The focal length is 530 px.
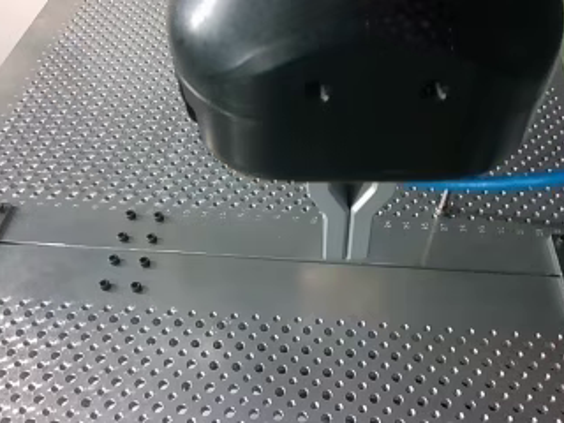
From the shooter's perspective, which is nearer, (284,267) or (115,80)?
(284,267)

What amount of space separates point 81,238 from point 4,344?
12.6cm

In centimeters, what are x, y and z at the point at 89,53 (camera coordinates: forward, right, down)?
(79.2, -27.6, -22.6)

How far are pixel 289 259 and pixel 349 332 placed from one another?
10.0 centimetres

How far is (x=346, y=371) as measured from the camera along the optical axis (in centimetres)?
46.4

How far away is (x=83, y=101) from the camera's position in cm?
72.0

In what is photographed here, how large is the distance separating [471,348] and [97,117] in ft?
1.713

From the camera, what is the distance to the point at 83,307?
513 millimetres

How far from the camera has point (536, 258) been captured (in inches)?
21.25

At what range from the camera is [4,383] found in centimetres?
46.4

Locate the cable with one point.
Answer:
(541, 177)

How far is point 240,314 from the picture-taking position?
19.79 inches

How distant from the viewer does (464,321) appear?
1.619 ft

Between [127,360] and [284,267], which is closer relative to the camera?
[127,360]

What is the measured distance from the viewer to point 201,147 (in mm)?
663

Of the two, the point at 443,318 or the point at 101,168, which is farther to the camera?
the point at 101,168

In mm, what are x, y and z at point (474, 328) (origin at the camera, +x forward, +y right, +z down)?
(488, 179, 109)

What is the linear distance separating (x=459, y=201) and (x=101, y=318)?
1.288 feet
